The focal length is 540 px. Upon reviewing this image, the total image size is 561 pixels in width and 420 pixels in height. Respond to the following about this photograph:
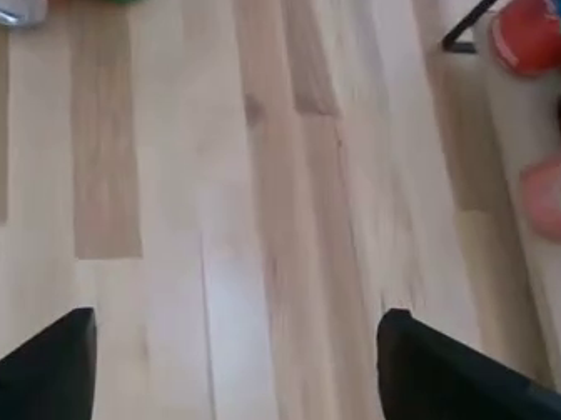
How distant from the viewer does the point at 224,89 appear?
43.2 centimetres

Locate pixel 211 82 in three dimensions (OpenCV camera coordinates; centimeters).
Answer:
(-5.6, -10.0, 42.9)

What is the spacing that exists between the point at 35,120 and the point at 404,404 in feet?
1.143

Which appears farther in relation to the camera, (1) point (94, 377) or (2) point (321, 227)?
(2) point (321, 227)

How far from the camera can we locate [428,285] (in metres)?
0.439

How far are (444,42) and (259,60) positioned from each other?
0.183 meters

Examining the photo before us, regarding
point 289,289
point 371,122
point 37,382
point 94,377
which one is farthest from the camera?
point 371,122

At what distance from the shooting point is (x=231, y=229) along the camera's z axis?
1.295 ft

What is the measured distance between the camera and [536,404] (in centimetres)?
7.3

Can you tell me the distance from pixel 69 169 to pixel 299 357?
8.25 inches

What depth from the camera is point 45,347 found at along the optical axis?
7.7 cm

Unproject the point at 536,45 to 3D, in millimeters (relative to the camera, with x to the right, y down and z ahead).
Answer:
(188, -122, 447)

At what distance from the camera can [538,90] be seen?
480 millimetres

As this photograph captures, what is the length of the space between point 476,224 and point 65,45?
0.357 meters

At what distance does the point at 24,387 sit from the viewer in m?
0.064

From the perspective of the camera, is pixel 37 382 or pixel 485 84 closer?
pixel 37 382

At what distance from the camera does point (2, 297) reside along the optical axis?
320mm

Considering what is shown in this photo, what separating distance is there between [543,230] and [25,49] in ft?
1.326

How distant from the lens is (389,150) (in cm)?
46.9

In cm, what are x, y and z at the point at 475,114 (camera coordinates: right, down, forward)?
(16.7, -8.3, 51.5)

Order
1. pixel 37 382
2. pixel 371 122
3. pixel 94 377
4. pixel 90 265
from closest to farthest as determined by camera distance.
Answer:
pixel 37 382
pixel 94 377
pixel 90 265
pixel 371 122

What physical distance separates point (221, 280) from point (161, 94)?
0.150 metres

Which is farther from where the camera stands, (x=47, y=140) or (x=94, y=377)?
(x=47, y=140)
